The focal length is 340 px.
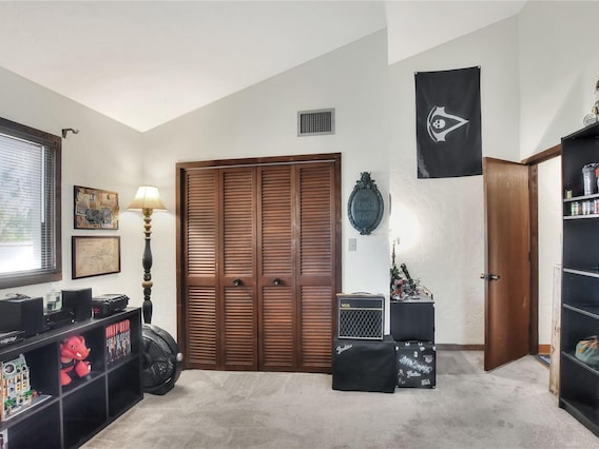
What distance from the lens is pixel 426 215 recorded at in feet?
13.1

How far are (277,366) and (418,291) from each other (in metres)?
1.58

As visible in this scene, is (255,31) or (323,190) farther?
(323,190)

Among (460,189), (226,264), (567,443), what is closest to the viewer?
(567,443)

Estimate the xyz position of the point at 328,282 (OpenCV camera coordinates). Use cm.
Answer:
(27, 54, 315)

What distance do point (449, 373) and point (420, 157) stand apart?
2.31m

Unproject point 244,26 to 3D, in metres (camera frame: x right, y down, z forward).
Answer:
(-0.42, -1.49, 2.58)

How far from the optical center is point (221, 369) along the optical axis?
332 cm

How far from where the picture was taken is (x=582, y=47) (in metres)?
2.71

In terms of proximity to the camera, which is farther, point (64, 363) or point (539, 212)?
point (539, 212)

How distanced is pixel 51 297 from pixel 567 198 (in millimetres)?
3692

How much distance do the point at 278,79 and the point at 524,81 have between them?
2.64 meters

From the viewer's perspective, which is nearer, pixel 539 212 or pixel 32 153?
pixel 32 153

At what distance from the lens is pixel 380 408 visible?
2.56 meters

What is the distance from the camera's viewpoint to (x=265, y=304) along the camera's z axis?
129 inches

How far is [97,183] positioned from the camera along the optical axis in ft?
9.52

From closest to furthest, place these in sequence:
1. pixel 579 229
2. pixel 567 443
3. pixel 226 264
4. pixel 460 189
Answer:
pixel 567 443 → pixel 579 229 → pixel 226 264 → pixel 460 189

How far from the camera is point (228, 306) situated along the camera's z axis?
3.34 m

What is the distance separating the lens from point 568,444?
210cm

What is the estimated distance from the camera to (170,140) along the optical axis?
344 cm

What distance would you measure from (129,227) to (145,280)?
53cm

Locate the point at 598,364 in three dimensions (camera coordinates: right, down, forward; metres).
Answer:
(1.98, 0.92, 2.25)

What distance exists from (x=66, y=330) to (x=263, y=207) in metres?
1.78
